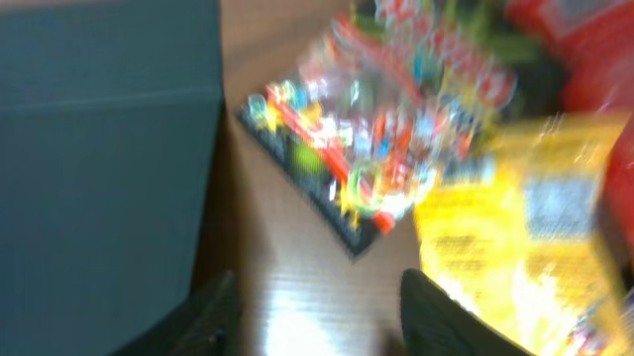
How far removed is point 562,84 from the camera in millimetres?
186

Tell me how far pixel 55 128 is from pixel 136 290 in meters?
0.149

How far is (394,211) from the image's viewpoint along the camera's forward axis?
0.183m

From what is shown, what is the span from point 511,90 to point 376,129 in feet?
0.267

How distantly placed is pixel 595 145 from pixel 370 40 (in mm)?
133

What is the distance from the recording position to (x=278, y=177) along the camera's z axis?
21.8 cm

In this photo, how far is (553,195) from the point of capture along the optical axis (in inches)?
6.42

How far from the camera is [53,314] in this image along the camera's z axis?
173 millimetres

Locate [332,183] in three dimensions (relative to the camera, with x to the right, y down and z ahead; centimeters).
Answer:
(1.1, 0.4, 19.3)

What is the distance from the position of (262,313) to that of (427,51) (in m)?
0.202

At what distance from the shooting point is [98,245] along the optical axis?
18.6 centimetres

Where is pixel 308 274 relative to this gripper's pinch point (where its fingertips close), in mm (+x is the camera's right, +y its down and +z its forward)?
(-4, 31, 123)

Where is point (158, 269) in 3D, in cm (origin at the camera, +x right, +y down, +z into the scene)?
(-8.6, 5.1, 17.5)

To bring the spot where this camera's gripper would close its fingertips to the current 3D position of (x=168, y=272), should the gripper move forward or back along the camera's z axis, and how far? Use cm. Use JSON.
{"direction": "forward", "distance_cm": 7.9}

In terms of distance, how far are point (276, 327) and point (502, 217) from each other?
16.0cm

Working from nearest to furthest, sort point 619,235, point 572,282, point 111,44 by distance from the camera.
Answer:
point 572,282 → point 619,235 → point 111,44

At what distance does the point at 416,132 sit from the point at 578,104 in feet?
0.311

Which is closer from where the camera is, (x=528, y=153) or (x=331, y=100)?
(x=528, y=153)

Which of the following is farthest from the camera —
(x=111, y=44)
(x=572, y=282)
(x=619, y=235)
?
(x=111, y=44)

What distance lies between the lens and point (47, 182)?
0.211m

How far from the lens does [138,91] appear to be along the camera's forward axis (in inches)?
9.03

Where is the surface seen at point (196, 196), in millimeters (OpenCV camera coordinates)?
(-70, 12, 190)

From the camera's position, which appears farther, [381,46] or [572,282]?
[381,46]

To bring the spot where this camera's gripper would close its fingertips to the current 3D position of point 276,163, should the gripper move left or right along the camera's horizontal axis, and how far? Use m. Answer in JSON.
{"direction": "left", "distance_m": 0.023}

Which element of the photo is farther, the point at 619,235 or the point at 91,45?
the point at 91,45

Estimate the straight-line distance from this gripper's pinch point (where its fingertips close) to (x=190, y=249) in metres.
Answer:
0.108

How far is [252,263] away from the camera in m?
0.223
